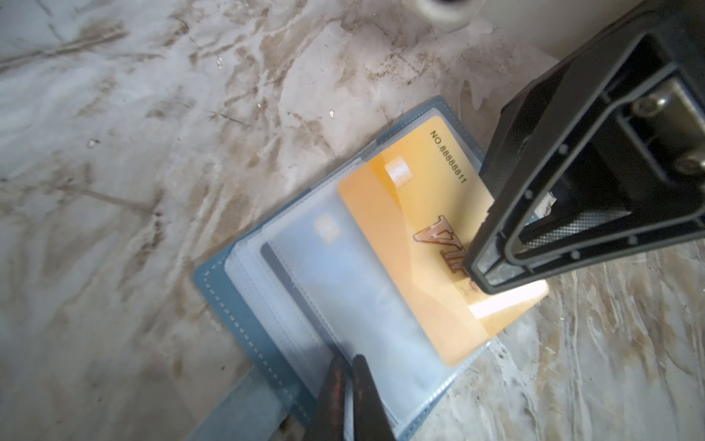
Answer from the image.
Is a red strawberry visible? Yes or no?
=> no
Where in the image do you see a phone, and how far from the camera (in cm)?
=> not in view
